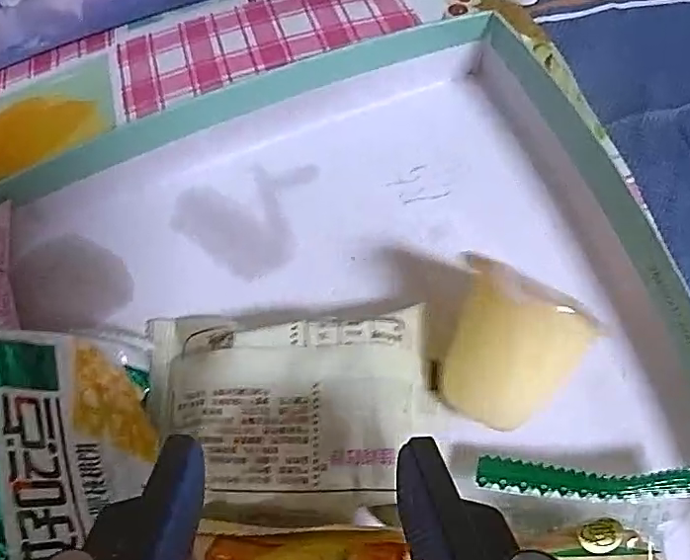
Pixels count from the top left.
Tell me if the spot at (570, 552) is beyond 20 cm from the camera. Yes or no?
No.
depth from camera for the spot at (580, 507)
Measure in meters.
0.145
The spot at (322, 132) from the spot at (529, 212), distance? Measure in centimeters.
7.5
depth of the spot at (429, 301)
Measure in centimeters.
18.4
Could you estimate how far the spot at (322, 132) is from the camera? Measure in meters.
0.206
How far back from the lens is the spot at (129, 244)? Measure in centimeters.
19.3
